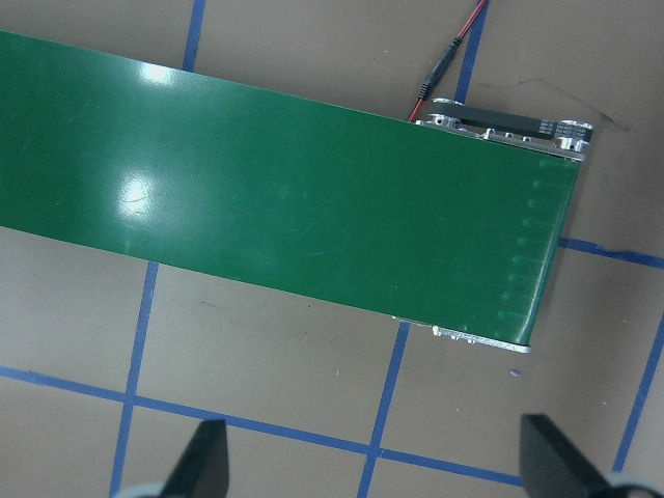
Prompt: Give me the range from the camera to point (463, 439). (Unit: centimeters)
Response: 46.5 cm

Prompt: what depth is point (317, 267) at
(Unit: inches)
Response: 14.8 in

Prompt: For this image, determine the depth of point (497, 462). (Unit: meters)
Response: 0.468 m

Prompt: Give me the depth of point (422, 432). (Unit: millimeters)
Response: 465 mm

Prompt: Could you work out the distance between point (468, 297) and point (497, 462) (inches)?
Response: 7.9 in

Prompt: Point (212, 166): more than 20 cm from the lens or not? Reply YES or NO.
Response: YES

